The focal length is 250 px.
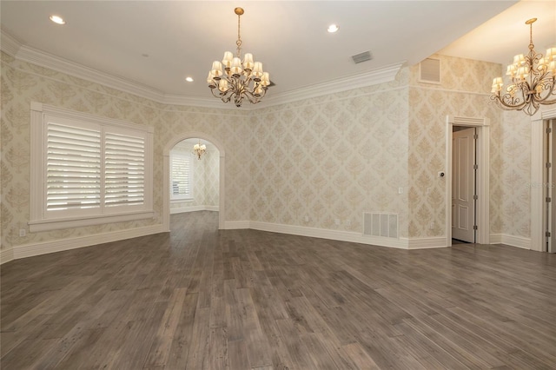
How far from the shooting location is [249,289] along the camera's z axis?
3.07 m

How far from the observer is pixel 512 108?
417 centimetres

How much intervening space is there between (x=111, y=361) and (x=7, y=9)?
4725 mm

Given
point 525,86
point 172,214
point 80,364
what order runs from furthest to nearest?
point 172,214
point 525,86
point 80,364

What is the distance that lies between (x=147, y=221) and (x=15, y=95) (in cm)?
345

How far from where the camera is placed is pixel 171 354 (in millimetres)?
1889

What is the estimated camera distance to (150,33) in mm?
3924

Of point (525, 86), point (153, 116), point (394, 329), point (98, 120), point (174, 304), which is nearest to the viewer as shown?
point (394, 329)

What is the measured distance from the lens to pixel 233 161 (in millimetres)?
7203

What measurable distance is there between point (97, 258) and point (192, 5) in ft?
14.3

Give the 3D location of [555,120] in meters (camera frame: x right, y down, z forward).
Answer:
(5.64, -1.32, 5.03)

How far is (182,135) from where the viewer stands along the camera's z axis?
690 cm

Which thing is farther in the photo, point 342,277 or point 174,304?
point 342,277

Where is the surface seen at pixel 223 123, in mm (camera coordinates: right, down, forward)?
(-1574, -1775, 7176)

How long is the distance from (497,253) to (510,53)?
4106 millimetres

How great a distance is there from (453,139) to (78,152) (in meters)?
8.60

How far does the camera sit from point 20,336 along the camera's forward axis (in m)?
2.10

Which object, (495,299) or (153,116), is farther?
(153,116)

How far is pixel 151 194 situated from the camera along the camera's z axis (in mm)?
6418

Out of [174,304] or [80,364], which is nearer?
[80,364]

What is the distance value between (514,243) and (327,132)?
4734mm

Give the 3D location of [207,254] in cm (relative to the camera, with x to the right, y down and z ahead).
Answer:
(-131, 130, 459)

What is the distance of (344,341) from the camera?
6.72ft
